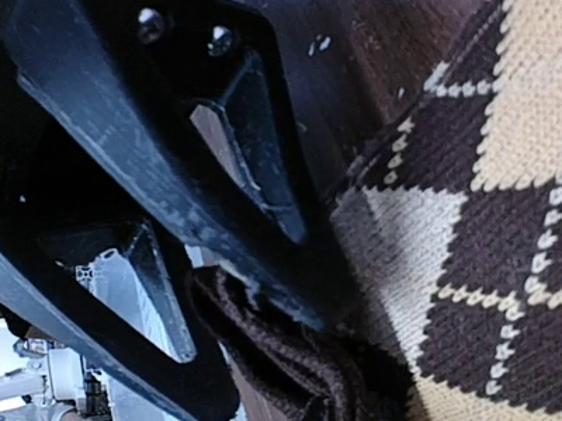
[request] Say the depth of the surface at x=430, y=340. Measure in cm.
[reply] 7.6 centimetres.
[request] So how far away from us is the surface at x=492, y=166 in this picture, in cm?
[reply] 6.4 centimetres.
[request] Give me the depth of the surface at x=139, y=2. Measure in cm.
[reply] 7.9 centimetres.
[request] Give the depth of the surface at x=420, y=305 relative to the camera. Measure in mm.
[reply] 78 millimetres.
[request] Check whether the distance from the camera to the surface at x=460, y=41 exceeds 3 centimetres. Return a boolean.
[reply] True
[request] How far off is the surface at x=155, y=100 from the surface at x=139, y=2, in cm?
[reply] 2.1 centimetres.
